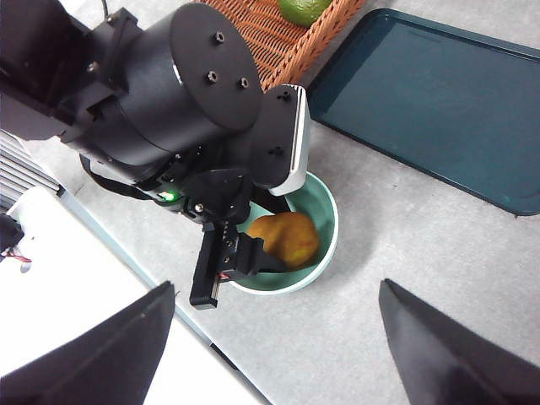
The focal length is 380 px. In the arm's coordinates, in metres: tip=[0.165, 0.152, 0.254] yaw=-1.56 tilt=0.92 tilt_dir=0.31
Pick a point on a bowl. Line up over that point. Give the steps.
Bowl: pixel (329, 212)
Spot straight below the gripper: (376, 361)
Offset right in the image ≈ -0.020 m
Offset up in the image ≈ 0.118 m
Image right, in the arm's axes = (cos(yaw), sin(yaw)) = (cos(-1.56), sin(-1.56)) = (0.011, -1.000)
Image up, in the arm's axes = (-sin(yaw), cos(yaw)) = (1.000, 0.011)
Move = offset right × image right + offset up × image up = -0.020 × (0.011, -1.000) + 0.118 × (1.000, 0.011) = (0.118, 0.021) m
Target = tip + move = (0.165, 0.152) + (0.118, 0.021) = (0.283, 0.173) m
Length of the move = √(0.118² + 0.021²) = 0.120 m
Lined up already (within 0.02 m)? 0.120 ≥ 0.02, so no
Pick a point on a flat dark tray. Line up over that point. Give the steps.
Flat dark tray: pixel (439, 94)
Spot straight below the gripper: (376, 361)
Offset right in the image ≈ 0.095 m
Offset up in the image ≈ 0.250 m
Image right, in the arm's axes = (cos(yaw), sin(yaw)) = (cos(-1.56), sin(-1.56)) = (0.011, -1.000)
Image up, in the arm's axes = (-sin(yaw), cos(yaw)) = (1.000, 0.011)
Move = offset right × image right + offset up × image up = 0.095 × (0.011, -1.000) + 0.250 × (1.000, 0.011) = (0.251, -0.092) m
Target = tip + move = (0.165, 0.152) + (0.251, -0.092) = (0.416, 0.060) m
Length of the move = √(0.251² + (-0.092)²) = 0.267 m
Lined up already (within 0.02 m)? 0.267 ≥ 0.02, so no
